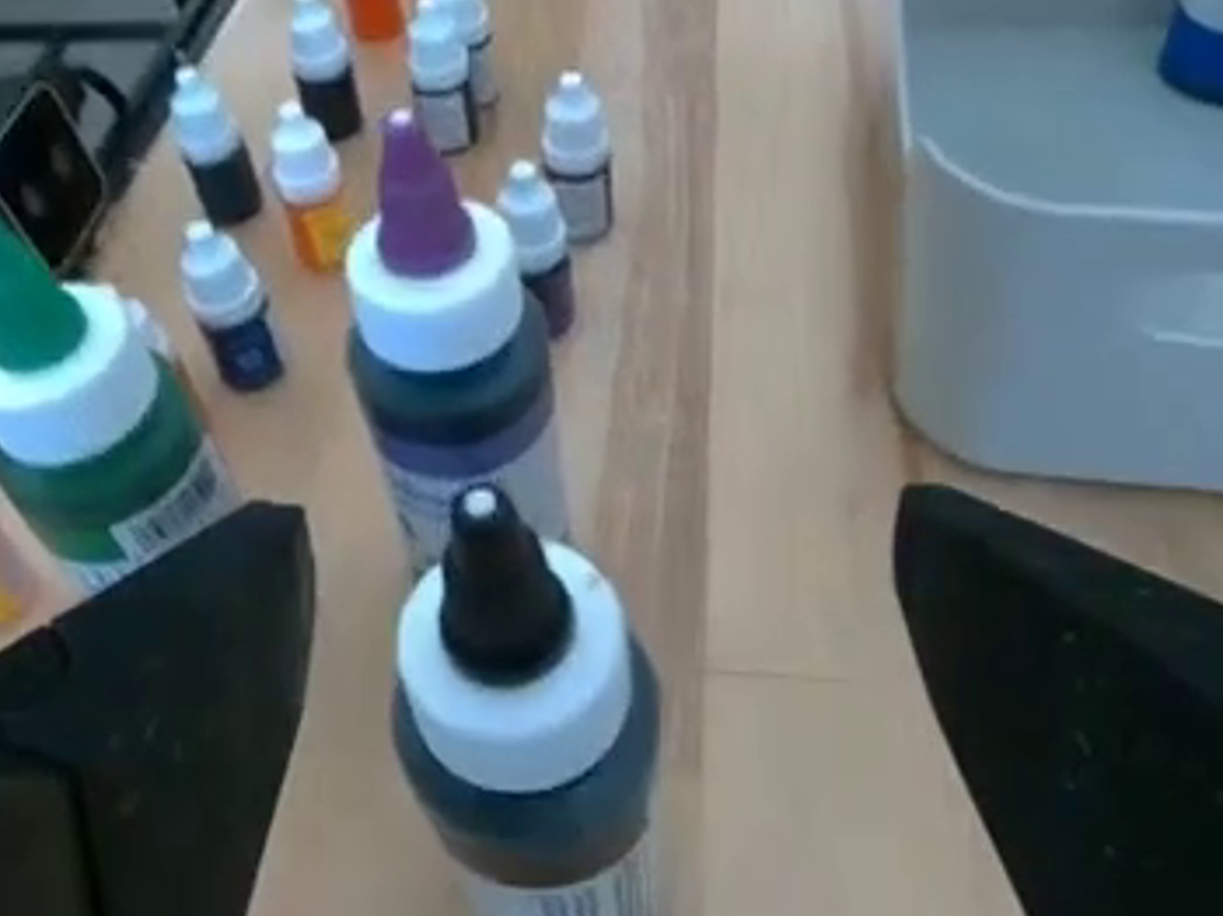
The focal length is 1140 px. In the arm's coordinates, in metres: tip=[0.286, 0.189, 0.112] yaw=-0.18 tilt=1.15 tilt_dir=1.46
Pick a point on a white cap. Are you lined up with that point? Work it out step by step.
White cap: pixel (578, 141)
Where the gripper would land if lowered straight down: (641, 722)
Gap right in the image ~ -0.005 m
Gap up in the image ~ 0.182 m
Image right, in the arm's axes = (cos(yaw), sin(yaw)) = (cos(-0.18), sin(-0.18)) = (0.984, -0.179)
Image up, in the arm's axes = (-sin(yaw), cos(yaw)) = (0.179, 0.984)
Move = gap right * image right + gap up * image up = -0.005 * (0.984, -0.179) + 0.182 * (0.179, 0.984) = (0.028, 0.180) m
Target = tip + move = (0.286, 0.189) + (0.028, 0.180) = (0.314, 0.369) m
Length of the move = sqrt(0.028**2 + 0.180**2) = 0.182 m
Lined up (within 0.02 m)? 0.182 >= 0.02, so no
